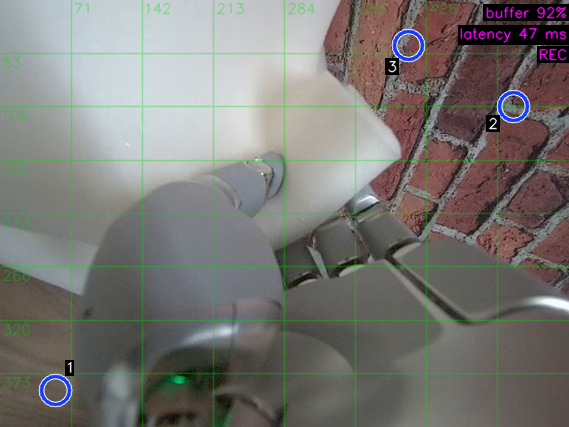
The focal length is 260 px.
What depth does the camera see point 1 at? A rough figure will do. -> Approx. 22 centimetres
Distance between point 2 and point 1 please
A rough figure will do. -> Approx. 56 centimetres
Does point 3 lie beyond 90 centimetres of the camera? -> No
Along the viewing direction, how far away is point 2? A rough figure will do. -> Approx. 35 centimetres
